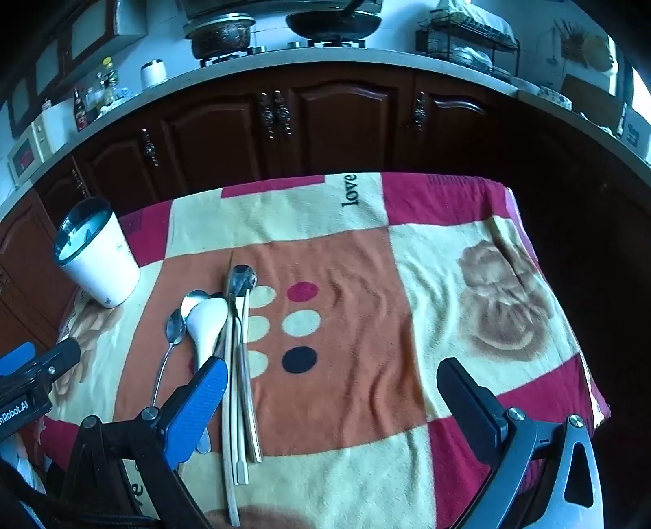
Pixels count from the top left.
Between the patchwork blanket at x=346, y=448 and the point at x=346, y=76, which is nearer the lens? The patchwork blanket at x=346, y=448
What is the distance between the camera and the point at x=231, y=217? 34.0cm
Which is farther away in this picture, the point at x=170, y=222 or the point at x=298, y=91? The point at x=298, y=91
How far does the point at x=379, y=436 lie from the point of view of this shot? 18.1cm
Estimate how far from the lens the point at x=255, y=210 is. 34.1cm
Give me the range from the camera to the point at x=206, y=183. 70.1cm
